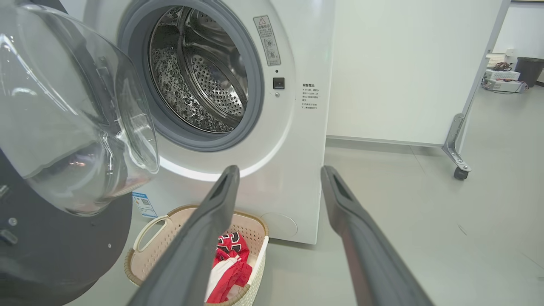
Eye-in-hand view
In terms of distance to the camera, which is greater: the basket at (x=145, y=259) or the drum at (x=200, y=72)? The drum.
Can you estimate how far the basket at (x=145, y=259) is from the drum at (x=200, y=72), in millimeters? ~692 mm.
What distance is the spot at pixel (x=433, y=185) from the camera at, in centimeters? ~84.8 cm.
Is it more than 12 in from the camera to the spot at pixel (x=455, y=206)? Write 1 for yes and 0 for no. 1
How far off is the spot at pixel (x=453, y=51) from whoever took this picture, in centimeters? ~78.3 cm.
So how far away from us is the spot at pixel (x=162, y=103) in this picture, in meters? ~0.571 m.
